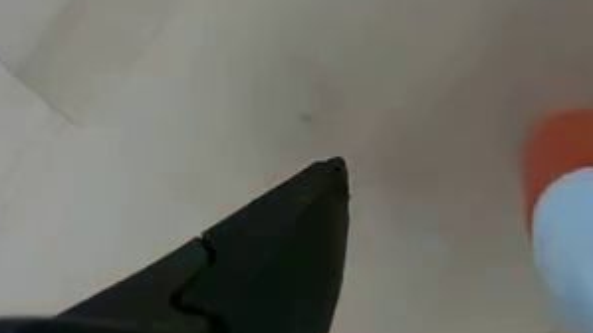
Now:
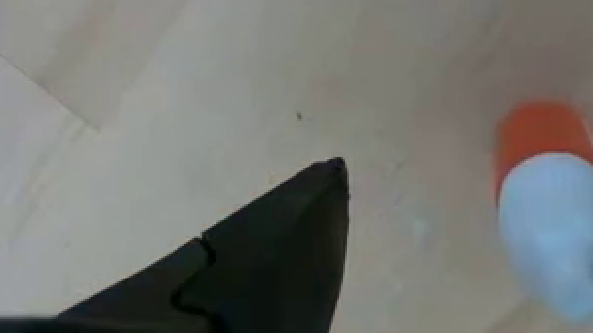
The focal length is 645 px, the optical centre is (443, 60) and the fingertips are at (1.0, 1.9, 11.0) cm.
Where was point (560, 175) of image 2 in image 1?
out of view
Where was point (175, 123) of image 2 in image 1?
[164, 123]
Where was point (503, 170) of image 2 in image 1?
[536, 186]
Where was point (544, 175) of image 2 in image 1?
[588, 194]
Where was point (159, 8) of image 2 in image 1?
out of view
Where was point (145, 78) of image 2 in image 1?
[133, 72]
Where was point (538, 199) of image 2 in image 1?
[584, 221]
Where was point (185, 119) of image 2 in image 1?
[175, 119]
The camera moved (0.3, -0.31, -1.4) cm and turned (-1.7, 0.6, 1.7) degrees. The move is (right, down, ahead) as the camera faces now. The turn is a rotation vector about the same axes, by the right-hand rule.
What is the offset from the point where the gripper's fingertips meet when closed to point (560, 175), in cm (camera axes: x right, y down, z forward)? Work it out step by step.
Match in image 1: out of view, so can't triangulate
Depth: about 9.6 cm
Right of the camera = (x - centre x) * depth / focal length = (560 - 443) * 9.6 / 645 = 1.7 cm
Down from the camera = (y - centre y) * depth / focal length = (175 - 60) * 9.6 / 645 = 1.7 cm
From the fingertips = (right, down, depth) - fingertips = (1.7, 1.7, 9.6) - (1.0, 1.9, 11.0) = (0.7, -0.2, -1.4) cm
Would closing now pinch that exact spot? yes
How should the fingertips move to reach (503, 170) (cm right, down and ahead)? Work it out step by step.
Match in image 1: (536, 186)
Lens distortion: small
With the camera's turn undone = (536, 186) rotated by (1.7, -0.6, -1.7) degrees = (532, 163)
Parallax in x = 532 - 503 = 29 px
Pixels from centre = 532 - 443 = 89 px
Depth = (focal length * move right - pixels from centre * move ahead) / parallax = (645 * 0.3 - 89 * (-1.4)) / 29 = (193.5 - (-124.6)) / 29 = 318.1 / 29 = 11.0 cm
Right of the camera = (x - centre x) * depth / focal length = (503 - 443) * 11.0 / 645 = 1.0 cm
Down from the camera = (y - centre y) * depth / focal length = (170 - 60) * 11.0 / 645 = 1.9 cm
From the fingertips = (right, down, depth) - fingertips = (1.0, 1.9, 11.0) - (1.0, 1.9, 11.0) = (0.0, 0.0, 0.0) cm
Would closing now pinch that exact spot? yes
